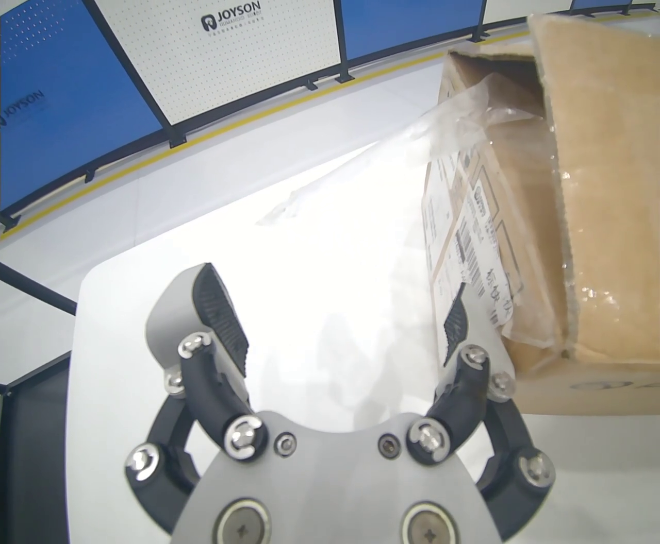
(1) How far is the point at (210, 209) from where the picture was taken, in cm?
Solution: The point at (210, 209) appears at a camera distance of 139.7 cm.
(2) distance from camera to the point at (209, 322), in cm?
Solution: The depth of the point at (209, 322) is 9.1 cm.
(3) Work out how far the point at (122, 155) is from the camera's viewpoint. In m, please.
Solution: In camera coordinates, the point at (122, 155) has a depth of 1.774 m.
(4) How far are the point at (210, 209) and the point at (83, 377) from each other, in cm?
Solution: The straight-line distance between the point at (210, 209) and the point at (83, 377) is 131.8 cm.
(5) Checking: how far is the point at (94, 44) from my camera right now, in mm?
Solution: The point at (94, 44) appears at a camera distance of 1269 mm.
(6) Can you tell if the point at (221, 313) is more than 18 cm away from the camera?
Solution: No.
